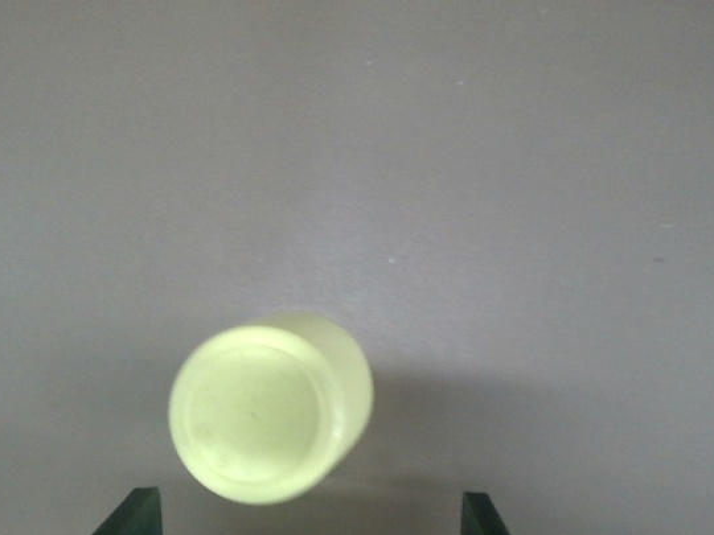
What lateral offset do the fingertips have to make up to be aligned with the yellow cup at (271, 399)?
The TCP must translate sideways to align with the yellow cup at (271, 399), by 0.013 m left.
